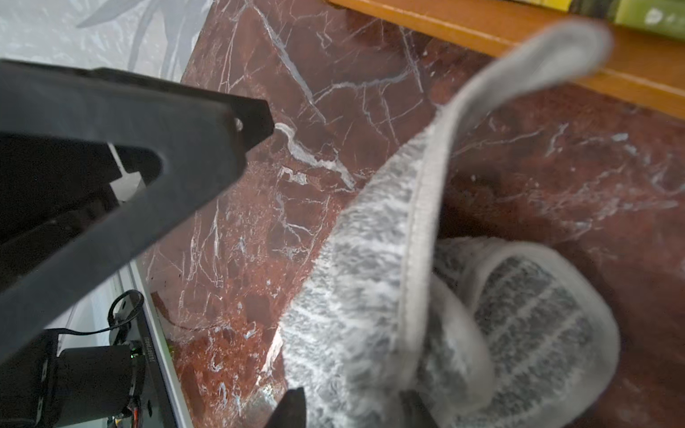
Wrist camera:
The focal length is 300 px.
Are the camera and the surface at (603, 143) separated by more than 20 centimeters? no
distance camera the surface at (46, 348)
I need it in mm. 264 millimeters, roughly.
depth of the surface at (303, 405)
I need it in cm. Around 8 centimeters.
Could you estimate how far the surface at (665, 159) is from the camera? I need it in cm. Close to 10 centimeters.
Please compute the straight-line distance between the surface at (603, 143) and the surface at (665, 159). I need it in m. 0.02 meters or so.
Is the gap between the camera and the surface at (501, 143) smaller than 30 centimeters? yes
